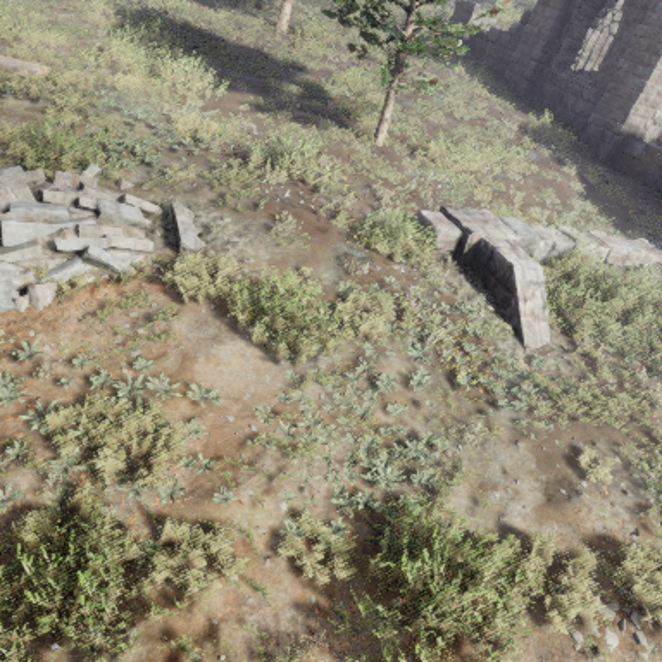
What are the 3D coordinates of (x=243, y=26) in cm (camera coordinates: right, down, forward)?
(-310, -1082, 2045)

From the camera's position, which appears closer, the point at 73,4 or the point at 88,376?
the point at 88,376

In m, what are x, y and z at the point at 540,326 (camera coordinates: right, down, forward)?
(3.79, -0.05, 9.92)

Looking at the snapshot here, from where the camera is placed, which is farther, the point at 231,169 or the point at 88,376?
the point at 231,169

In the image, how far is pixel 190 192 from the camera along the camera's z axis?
10.3 metres

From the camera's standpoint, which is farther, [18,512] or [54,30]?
[54,30]

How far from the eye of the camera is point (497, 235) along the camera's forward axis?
1090cm

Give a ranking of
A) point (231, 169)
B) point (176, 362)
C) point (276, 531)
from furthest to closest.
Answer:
point (231, 169), point (176, 362), point (276, 531)

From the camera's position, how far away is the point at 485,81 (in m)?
21.0

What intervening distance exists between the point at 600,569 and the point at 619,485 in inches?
65.2

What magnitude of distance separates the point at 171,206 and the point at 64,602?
22.1ft

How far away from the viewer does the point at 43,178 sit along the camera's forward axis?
9.16m

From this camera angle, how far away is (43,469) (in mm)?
5620

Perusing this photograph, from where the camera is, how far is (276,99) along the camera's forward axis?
15227mm

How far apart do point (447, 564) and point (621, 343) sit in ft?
21.7

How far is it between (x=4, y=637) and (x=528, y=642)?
485cm

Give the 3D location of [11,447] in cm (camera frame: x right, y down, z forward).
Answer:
(-332, 123, 572)

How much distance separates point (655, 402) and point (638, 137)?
1311 cm

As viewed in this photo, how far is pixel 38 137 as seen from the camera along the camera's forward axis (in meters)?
9.83

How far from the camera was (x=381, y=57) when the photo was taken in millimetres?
19983

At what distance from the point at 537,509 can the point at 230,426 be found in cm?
402

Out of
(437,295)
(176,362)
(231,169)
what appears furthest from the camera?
(231,169)

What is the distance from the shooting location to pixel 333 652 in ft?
16.5
